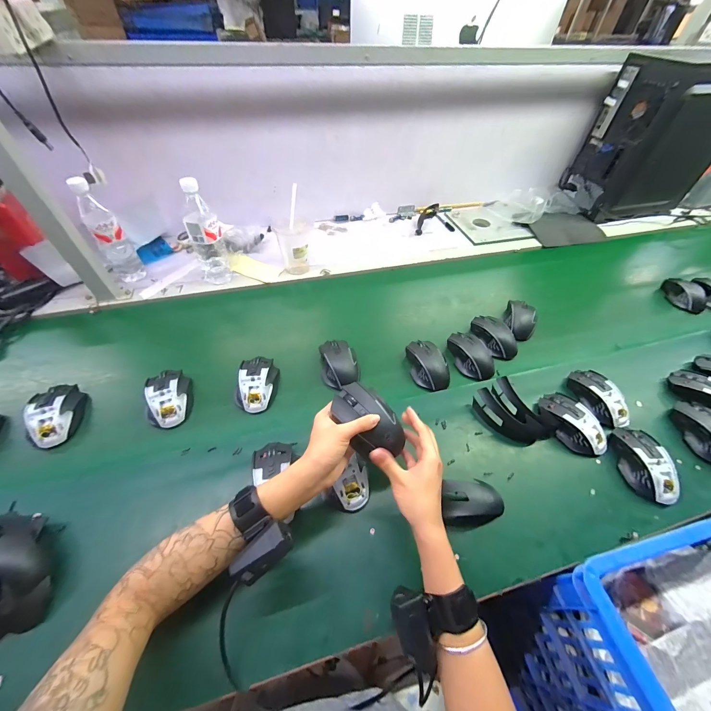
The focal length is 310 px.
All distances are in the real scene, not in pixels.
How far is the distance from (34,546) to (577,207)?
4.977 feet

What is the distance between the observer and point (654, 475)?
46.2 cm

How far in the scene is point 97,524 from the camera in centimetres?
43.4

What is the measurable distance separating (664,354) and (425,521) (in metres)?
0.67

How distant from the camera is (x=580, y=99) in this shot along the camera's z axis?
866mm

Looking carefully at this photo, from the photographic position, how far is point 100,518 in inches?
17.28

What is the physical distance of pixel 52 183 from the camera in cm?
56.4

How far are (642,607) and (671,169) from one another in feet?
3.95

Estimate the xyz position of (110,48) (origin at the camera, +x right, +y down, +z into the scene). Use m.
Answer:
(-0.453, -0.568, 0.569)

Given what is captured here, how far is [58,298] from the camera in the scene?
28.73 inches

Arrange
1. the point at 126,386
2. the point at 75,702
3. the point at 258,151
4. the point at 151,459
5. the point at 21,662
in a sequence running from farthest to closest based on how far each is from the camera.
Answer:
1. the point at 258,151
2. the point at 126,386
3. the point at 151,459
4. the point at 21,662
5. the point at 75,702

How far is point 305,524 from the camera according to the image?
1.426ft

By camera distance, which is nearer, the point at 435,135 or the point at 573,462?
the point at 573,462

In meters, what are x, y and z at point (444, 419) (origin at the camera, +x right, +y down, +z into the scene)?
(0.157, 0.113, 0.544)

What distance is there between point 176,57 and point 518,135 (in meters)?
0.88

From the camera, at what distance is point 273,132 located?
768 millimetres

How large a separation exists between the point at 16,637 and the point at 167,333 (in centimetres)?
50.8

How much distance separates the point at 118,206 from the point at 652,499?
1127 mm

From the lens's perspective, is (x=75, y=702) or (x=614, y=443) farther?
(x=614, y=443)

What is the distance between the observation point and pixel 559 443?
526mm

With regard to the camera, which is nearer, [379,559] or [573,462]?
[379,559]

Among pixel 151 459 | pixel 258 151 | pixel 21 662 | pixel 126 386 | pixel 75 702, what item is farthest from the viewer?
pixel 258 151

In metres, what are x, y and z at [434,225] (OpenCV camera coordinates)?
(0.251, -0.413, 0.977)
